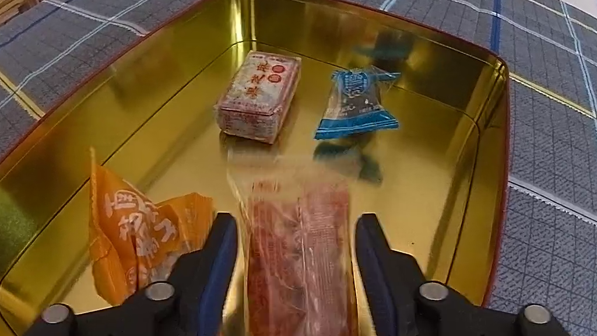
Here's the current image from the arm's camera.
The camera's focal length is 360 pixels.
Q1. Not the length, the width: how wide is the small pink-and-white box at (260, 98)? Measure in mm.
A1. 34

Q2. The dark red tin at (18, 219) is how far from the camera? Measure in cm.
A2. 12.6

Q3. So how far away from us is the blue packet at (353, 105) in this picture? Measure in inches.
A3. 7.2

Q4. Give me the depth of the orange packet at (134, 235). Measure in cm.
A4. 11.1

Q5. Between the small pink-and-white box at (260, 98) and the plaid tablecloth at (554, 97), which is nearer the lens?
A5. small pink-and-white box

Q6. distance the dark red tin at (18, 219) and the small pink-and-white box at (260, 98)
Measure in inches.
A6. 5.3

